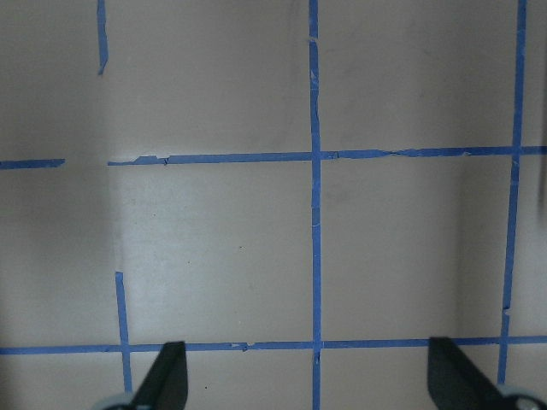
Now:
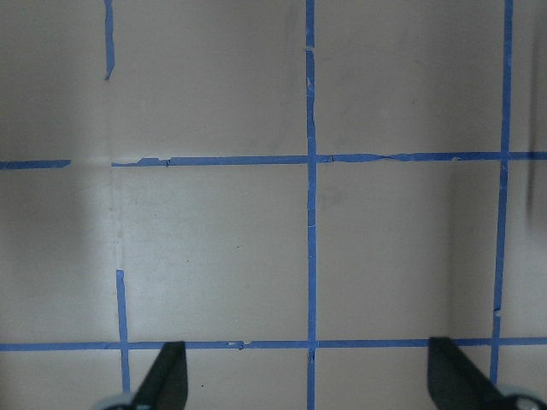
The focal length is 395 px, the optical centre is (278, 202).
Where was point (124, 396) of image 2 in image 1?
[125, 397]
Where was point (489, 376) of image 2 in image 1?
[495, 375]
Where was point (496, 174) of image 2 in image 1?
[507, 169]
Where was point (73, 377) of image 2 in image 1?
[75, 380]
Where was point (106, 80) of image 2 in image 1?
[99, 75]
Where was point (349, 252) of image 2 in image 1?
[355, 251]
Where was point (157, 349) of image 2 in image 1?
[158, 351]
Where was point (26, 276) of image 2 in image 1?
[23, 279]
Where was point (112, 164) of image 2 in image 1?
[108, 163]
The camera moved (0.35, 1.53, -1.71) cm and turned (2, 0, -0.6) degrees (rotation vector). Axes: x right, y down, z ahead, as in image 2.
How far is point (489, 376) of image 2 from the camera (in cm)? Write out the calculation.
In image 1: (495, 375)
Lens distortion: small
With the camera's turn undone = (495, 375) rotated by (-2, 0, 0.6) degrees = (497, 394)
Parallax in y = 394 - 376 = 18 px
Pixels from centre = 394 - 202 = 192 px
Depth = (focal length * move down - pixels from centre * move ahead) / parallax = (395 * 1.53 - 192 * (-1.71)) / 18 = (604.35 - (-328.32)) / 18 = 932.67 / 18 = 51.8 cm
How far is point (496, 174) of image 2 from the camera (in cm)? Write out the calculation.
In image 1: (507, 169)
Lens distortion: small
With the camera's turn undone = (507, 169) rotated by (-2, 0, 0.6) degrees = (507, 185)
Parallax in x = 507 - 496 = 11 px
Pixels from centre = 507 - 278 = 229 px
Depth = (focal length * move right - pixels from centre * move ahead) / parallax = (395 * 0.35 - 229 * (-1.71)) / 11 = (138.25 - (-391.59)) / 11 = 529.84 / 11 = 48.2 cm
